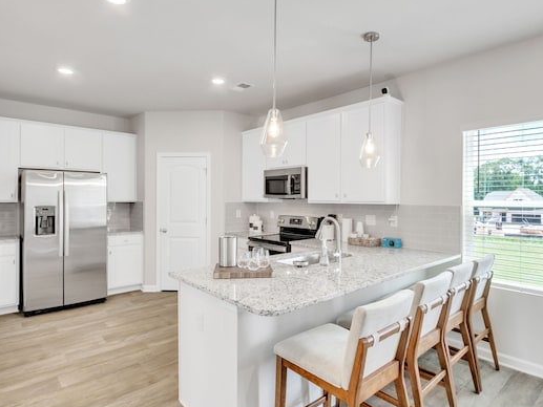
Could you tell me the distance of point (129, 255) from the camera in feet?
15.9

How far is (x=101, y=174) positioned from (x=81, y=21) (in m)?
2.31

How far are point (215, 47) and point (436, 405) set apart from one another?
3059mm

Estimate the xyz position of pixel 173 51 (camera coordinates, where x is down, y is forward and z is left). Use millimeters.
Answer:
(-1279, 2934, 824)

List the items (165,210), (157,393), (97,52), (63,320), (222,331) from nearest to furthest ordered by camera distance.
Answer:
(222,331) < (157,393) < (97,52) < (63,320) < (165,210)

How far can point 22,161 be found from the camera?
13.6 ft

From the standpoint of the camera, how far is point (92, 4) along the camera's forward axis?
2228 mm

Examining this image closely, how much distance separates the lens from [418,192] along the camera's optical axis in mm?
3365

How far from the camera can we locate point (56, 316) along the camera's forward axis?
3980mm

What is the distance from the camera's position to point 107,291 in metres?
4.64

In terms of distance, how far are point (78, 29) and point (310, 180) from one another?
8.39 ft

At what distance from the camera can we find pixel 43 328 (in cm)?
359

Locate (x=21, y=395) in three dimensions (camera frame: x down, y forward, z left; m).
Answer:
(1.32, 2.37, 1.71)

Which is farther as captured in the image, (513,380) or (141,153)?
(141,153)

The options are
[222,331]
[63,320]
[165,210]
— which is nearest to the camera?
[222,331]

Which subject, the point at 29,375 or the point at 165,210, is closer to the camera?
the point at 29,375

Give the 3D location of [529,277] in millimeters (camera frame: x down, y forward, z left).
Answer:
(586, 2799, -2045)

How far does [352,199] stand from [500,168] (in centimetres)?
128

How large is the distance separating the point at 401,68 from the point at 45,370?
398 cm

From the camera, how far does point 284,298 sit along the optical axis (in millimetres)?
1681

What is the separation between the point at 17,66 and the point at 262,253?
9.81ft

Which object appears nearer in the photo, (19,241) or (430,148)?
(430,148)

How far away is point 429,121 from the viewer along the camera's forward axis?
329 cm
